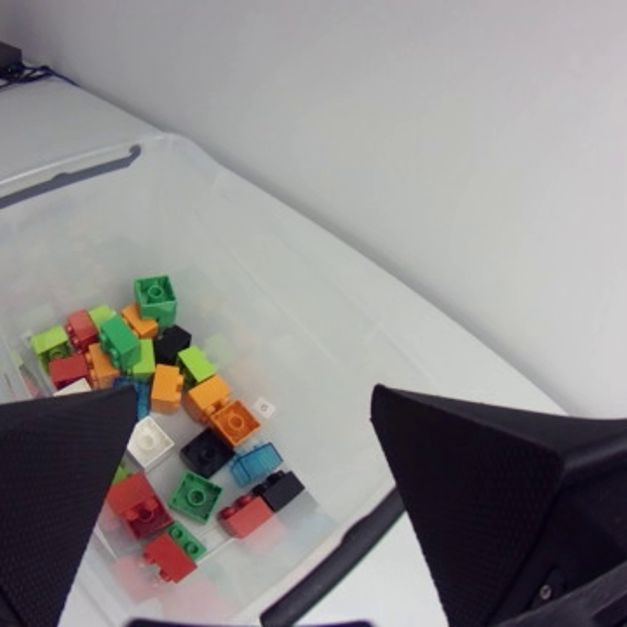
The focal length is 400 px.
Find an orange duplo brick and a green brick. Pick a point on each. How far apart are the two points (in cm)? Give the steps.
Orange duplo brick: at (168, 375), depth: about 31.2 cm
Green brick: at (154, 288), depth: about 34.2 cm
Gap across the image: about 7.4 cm
Depth gap = 34.2 - 31.2 = 3.0 cm
Total distance = sqrt(gap across the image^2 + depth gap^2) = sqrt(7.4^2 + 3.0^2) = 8.0 cm
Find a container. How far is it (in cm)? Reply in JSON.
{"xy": [129, 211], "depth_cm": 30.4}
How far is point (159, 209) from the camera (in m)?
0.32
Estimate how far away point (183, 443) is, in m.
0.31
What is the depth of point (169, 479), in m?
0.28
